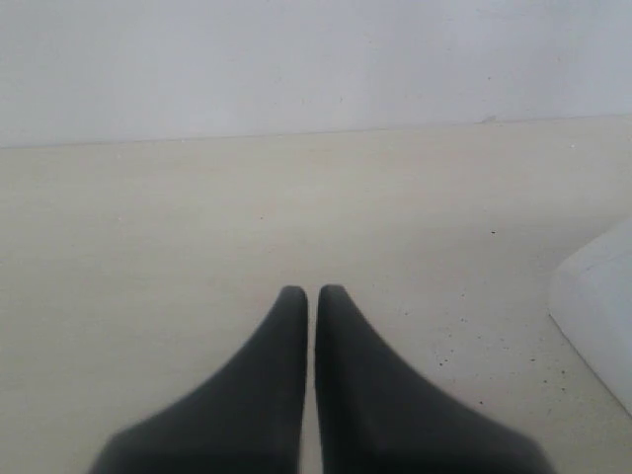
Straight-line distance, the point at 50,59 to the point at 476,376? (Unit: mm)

576 mm.

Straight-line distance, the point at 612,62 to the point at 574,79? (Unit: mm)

50 mm.

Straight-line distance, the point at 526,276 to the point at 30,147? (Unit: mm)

615 mm.

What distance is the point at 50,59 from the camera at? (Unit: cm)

58.7 cm.

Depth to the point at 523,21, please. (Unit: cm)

60.7 cm.

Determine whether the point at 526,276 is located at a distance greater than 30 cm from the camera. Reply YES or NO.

YES.

